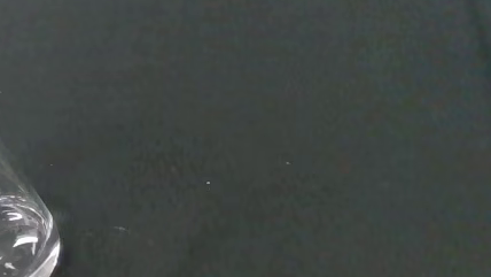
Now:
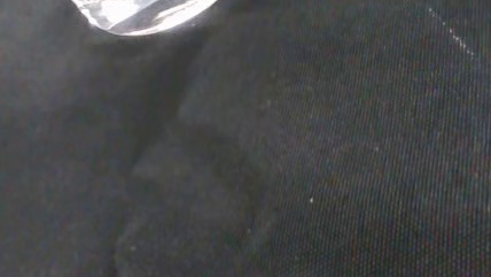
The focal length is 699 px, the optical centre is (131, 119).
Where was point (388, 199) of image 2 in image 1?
out of view
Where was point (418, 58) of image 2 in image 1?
out of view
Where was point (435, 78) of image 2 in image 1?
out of view
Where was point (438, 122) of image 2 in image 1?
out of view
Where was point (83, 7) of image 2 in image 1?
out of view
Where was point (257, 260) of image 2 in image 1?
out of view
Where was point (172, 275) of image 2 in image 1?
out of view
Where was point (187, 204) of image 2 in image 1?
out of view
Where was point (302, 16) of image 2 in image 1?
out of view
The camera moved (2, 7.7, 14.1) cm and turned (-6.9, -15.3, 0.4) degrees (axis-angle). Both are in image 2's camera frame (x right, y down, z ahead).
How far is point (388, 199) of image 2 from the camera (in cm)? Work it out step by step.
In image 1: out of view, so can't triangulate
Depth by eye ~ 13.6 cm
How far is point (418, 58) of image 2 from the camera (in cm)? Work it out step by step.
In image 1: out of view, so can't triangulate
Depth by eye ~ 15.2 cm
